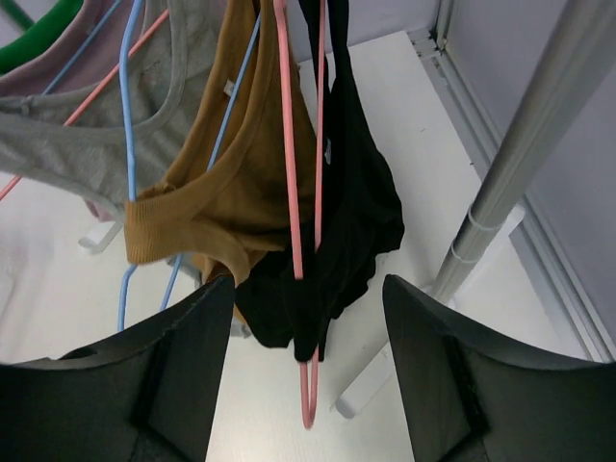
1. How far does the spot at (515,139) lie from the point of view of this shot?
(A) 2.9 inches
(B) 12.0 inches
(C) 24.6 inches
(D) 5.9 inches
D
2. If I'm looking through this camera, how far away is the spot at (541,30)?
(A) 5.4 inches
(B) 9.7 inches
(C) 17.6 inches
C
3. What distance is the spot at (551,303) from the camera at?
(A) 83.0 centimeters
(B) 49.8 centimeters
B
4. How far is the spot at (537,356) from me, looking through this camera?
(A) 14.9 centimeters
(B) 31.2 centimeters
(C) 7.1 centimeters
C
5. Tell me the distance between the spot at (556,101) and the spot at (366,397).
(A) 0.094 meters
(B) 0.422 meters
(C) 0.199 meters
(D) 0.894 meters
B
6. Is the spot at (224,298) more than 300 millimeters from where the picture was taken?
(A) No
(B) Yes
A
